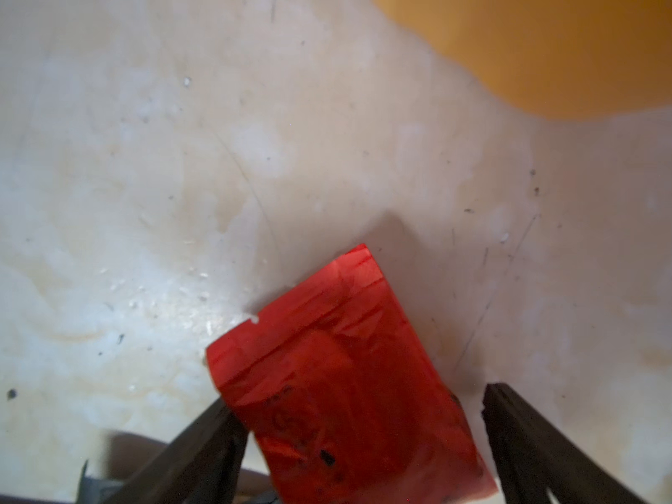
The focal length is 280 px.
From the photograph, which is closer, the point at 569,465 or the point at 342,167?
the point at 569,465

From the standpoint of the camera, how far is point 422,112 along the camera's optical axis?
3.38 inches

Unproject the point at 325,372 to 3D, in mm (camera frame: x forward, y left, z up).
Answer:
(77, 2, -30)

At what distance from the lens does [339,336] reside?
77 millimetres

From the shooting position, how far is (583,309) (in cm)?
9.4

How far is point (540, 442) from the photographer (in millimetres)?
68

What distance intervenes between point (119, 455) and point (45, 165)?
0.094 meters

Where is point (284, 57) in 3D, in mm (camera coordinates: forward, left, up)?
(85, 15, 54)

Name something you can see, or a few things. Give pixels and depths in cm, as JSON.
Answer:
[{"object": "red tea bag", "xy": [341, 370], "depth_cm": 7.7}]

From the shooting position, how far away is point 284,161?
90 mm

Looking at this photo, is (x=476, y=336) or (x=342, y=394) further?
(x=476, y=336)

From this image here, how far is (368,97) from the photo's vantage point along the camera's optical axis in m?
0.086

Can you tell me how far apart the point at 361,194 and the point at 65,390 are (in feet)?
0.388

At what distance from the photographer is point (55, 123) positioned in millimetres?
91

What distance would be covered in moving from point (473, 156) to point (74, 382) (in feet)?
0.495

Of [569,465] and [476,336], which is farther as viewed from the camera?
[476,336]

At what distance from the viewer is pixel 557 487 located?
0.063 m
